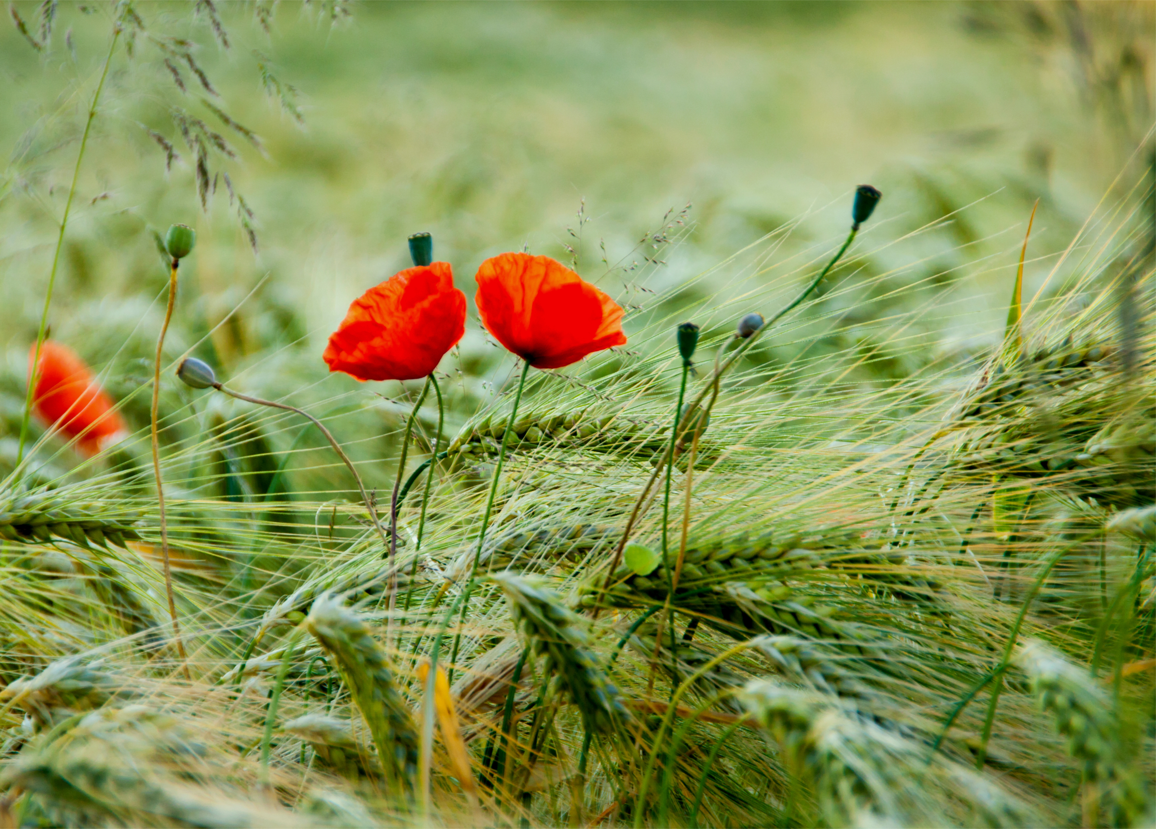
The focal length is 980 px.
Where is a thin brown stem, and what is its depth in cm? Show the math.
Pixel: (156, 464)
Opposite edges: (174, 259), (187, 675)
Span in pixels = √((187 − 174)² + (675 − 259)²) = 416 px
True span ≈ 17.9 cm
Distance = focal length × true span / span in pixels = 980 × 17.9 / 416 = 42.2 cm
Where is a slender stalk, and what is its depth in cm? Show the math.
Pixel: (58, 252)
Opposite edges: (16, 465), (118, 21)
Span in pixels = √((118 − 16)² + (465 − 21)²) = 456 px
True span ≈ 21.5 cm
Distance = focal length × true span / span in pixels = 980 × 21.5 / 456 = 46.2 cm
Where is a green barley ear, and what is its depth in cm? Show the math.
Pixel: (370, 688)
Opposite edges: (324, 593), (412, 787)
Span in pixels = √((412 − 324)² + (787 − 593)²) = 213 px
True span ≈ 7.5 cm
Distance = focal length × true span / span in pixels = 980 × 7.5 / 213 = 34.5 cm
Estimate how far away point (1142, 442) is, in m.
0.384
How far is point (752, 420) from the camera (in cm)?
47.0
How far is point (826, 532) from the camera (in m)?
0.379
